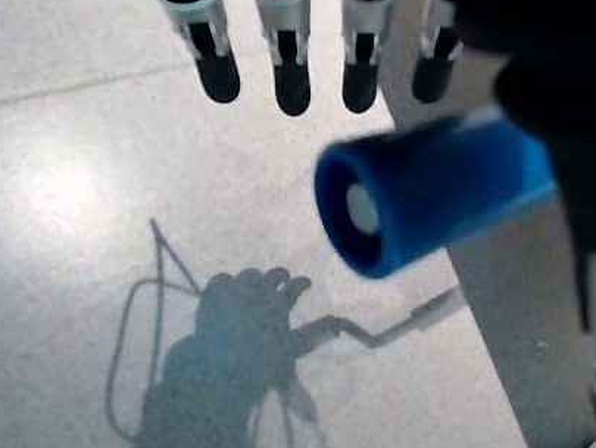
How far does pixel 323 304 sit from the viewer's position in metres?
0.46

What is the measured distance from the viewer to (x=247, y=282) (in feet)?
1.42

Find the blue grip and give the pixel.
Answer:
[430, 192]

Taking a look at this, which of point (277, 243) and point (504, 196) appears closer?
point (504, 196)

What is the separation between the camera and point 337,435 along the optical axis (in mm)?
425

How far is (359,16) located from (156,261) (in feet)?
0.98

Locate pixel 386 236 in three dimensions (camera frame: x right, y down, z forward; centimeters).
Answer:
(1.5, 0.2, 7.8)

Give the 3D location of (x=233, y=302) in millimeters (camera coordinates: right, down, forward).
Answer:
(-60, 73, 422)

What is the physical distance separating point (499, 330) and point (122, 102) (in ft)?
1.52

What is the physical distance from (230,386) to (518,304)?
36.4 centimetres

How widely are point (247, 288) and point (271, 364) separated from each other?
0.07 metres

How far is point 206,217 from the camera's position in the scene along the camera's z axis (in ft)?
1.42

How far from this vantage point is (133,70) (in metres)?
0.44

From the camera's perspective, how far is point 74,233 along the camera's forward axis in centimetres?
38.7

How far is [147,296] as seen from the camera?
1.294 ft

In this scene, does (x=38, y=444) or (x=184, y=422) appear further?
(x=184, y=422)

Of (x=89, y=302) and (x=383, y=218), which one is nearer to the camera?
(x=383, y=218)

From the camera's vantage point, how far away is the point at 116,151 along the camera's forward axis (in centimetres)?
41.8
